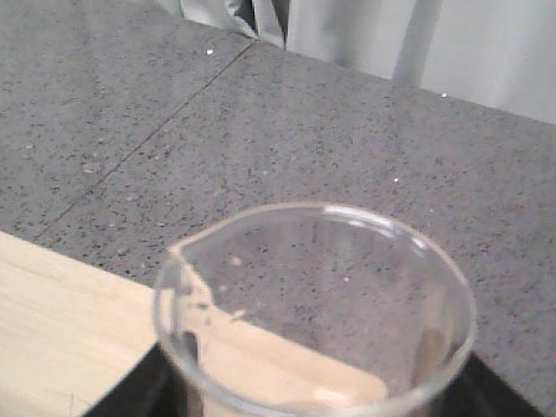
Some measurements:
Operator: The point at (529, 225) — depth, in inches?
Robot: 15.9 in or so.
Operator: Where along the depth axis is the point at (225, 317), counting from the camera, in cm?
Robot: It's roughly 11.9 cm from the lens.
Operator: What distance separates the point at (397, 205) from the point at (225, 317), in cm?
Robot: Estimated: 30.5 cm.
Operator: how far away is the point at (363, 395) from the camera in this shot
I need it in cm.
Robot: It's 13.3 cm away.
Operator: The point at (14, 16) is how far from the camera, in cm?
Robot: That's 56.2 cm.
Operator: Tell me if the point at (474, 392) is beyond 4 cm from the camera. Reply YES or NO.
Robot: YES
